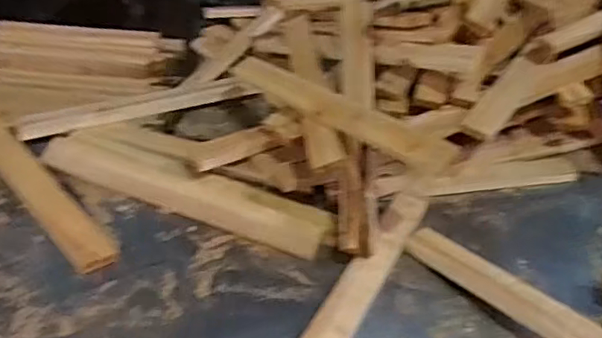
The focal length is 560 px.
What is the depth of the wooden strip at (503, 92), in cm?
95.5
